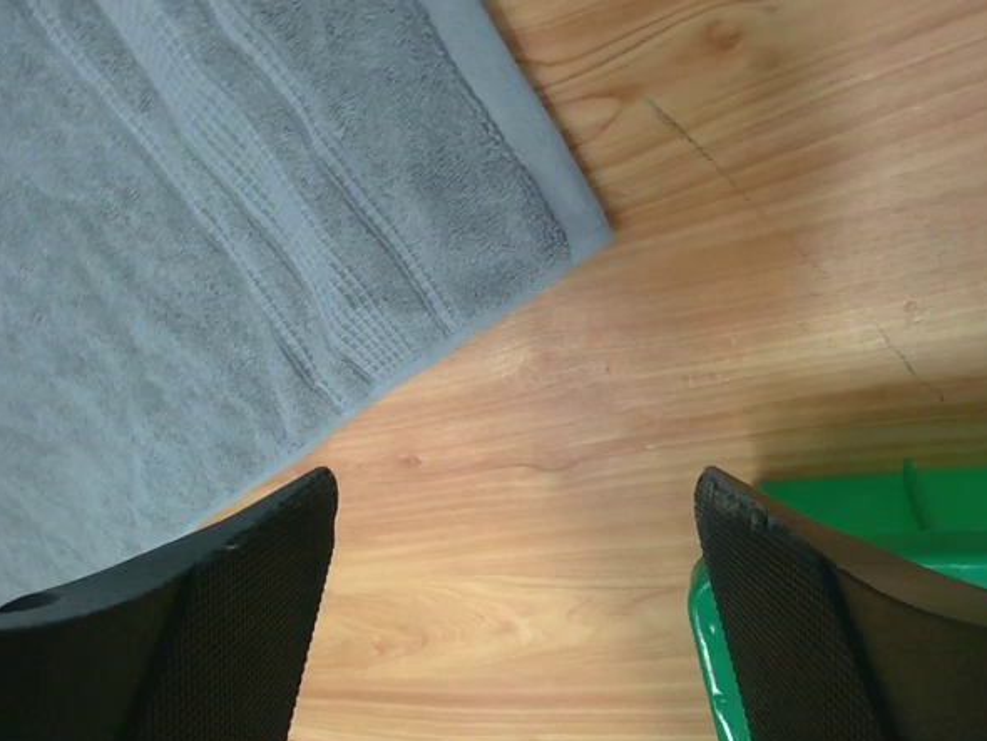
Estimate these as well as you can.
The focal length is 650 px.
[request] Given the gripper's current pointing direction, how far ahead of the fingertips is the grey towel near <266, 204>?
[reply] The grey towel near <266, 204> is 12 centimetres ahead.
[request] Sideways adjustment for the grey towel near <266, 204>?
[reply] About 9 centimetres to the left.
